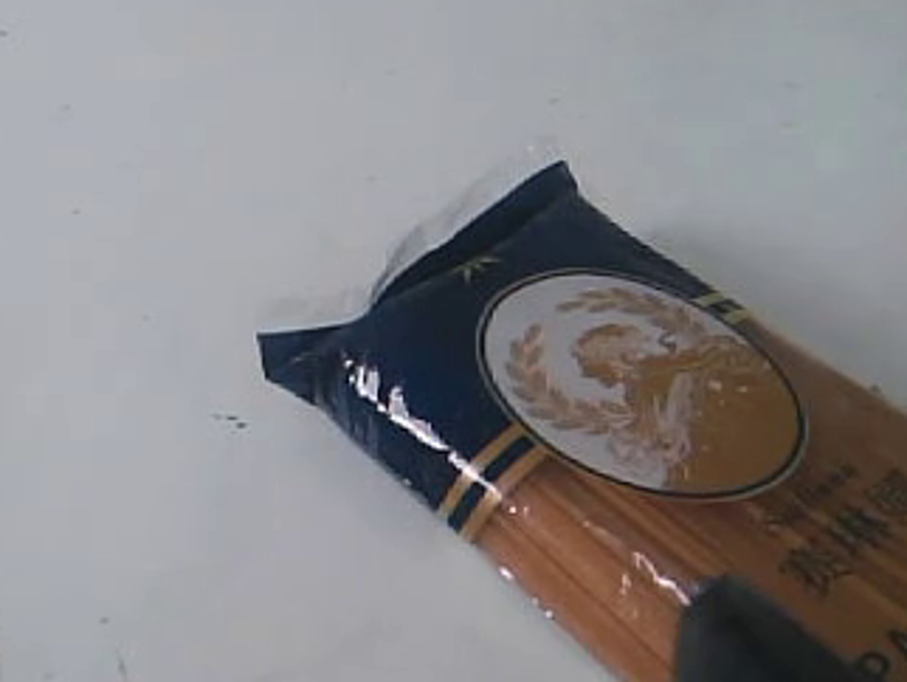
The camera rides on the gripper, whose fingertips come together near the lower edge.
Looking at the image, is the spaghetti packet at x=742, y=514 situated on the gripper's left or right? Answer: Right
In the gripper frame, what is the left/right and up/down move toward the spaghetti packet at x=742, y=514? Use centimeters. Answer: Right: 7.7 centimeters, down: 5.3 centimeters
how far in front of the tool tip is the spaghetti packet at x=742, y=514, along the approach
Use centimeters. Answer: Around 12.5 centimeters
